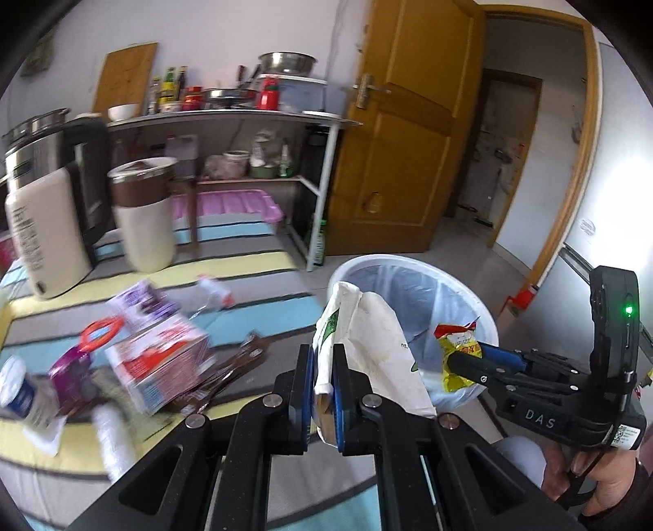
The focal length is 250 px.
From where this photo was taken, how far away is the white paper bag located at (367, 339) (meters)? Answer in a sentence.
In this image, the depth of the white paper bag located at (367, 339) is roughly 0.142 meters.
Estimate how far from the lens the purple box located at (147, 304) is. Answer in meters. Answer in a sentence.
The distance between the lens and the purple box located at (147, 304) is 0.187 meters.
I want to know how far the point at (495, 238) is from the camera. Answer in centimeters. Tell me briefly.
The point at (495, 238) is at a depth of 210.3 centimeters.
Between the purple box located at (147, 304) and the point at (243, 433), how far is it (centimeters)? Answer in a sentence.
distance from the point at (243, 433) to the purple box located at (147, 304) is roughly 18.9 centimeters
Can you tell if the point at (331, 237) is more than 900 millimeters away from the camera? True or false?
true
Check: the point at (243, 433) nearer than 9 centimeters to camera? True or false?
true
